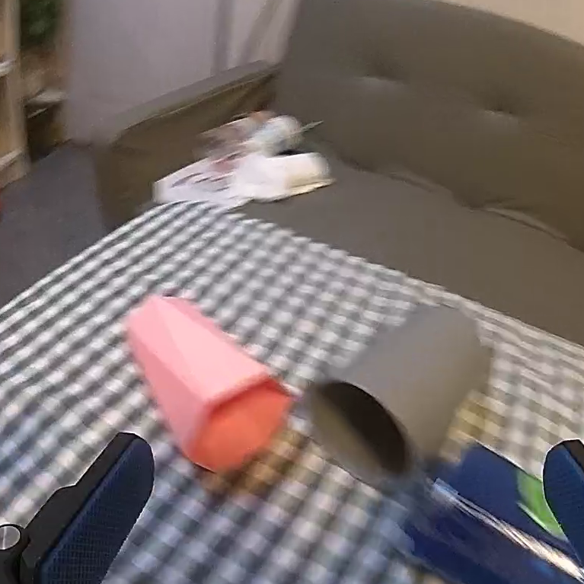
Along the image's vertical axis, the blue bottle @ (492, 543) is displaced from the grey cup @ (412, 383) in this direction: down.
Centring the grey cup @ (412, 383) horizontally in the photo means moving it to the left.
